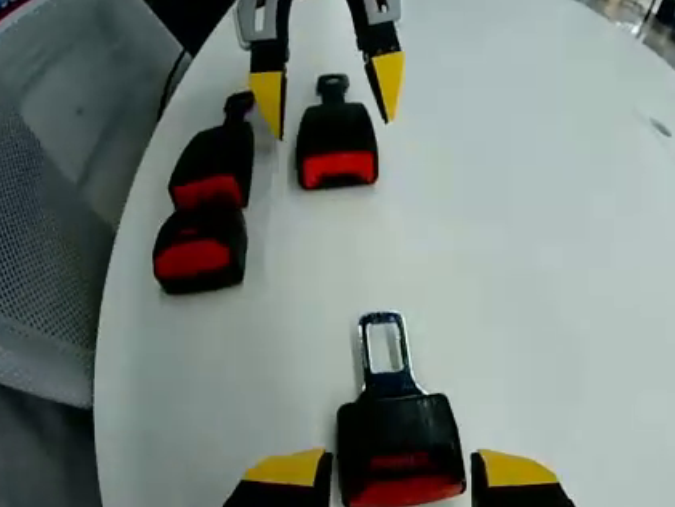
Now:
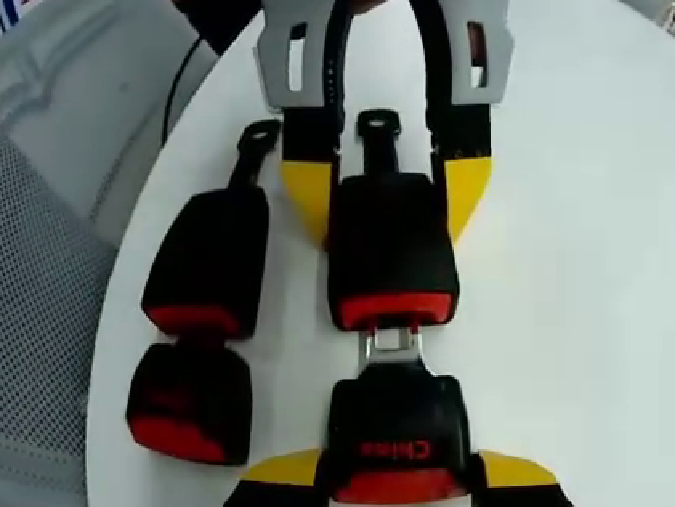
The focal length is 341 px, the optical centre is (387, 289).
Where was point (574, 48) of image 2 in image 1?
[489, 23]
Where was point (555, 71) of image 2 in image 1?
[468, 40]
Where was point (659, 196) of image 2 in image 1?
[555, 114]
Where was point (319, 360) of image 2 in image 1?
[295, 214]
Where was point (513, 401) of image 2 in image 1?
[438, 228]
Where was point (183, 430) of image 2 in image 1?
[200, 247]
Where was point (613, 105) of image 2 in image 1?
[518, 59]
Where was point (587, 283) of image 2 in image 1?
[488, 162]
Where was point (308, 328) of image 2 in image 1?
[286, 198]
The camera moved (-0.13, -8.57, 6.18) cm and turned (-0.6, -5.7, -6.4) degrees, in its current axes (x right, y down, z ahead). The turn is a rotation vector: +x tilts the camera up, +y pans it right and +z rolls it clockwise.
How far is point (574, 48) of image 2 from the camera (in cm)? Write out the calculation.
In image 1: (489, 23)
Lens distortion: too large to triangulate
Depth ≈ 32.4 cm
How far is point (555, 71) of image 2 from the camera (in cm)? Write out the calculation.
In image 1: (468, 40)
Lens distortion: too large to triangulate
Depth ≈ 27.9 cm
